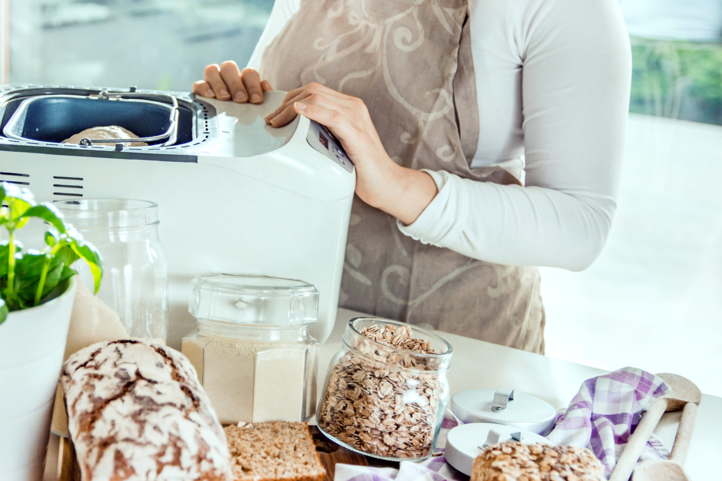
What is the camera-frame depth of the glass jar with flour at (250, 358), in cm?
60.4
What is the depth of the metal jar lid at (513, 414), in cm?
65.1
